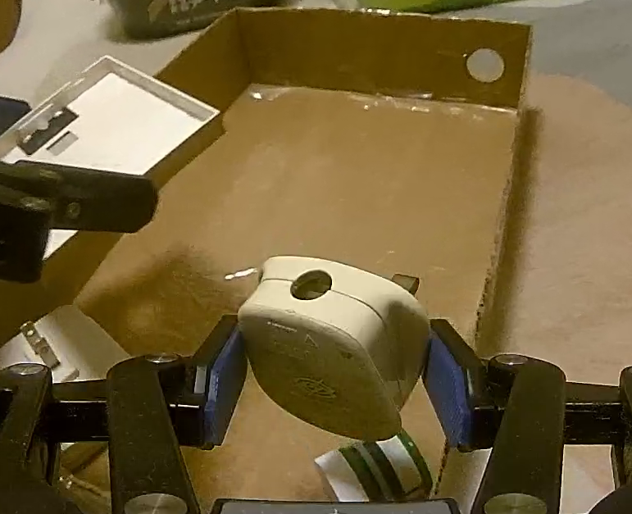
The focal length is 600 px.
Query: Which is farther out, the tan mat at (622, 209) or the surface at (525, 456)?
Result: the tan mat at (622, 209)
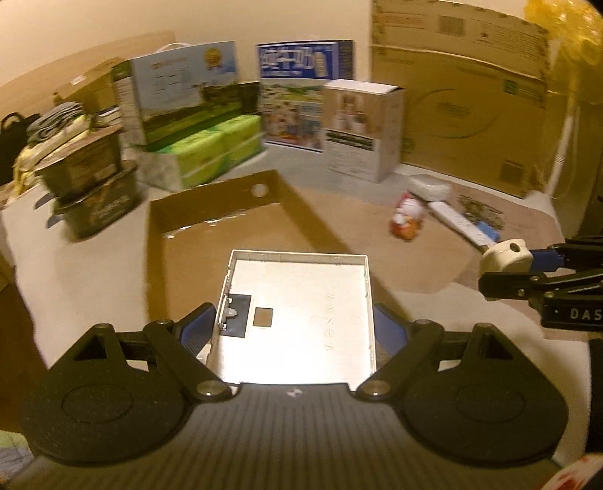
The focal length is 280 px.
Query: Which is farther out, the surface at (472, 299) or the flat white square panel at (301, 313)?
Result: the surface at (472, 299)
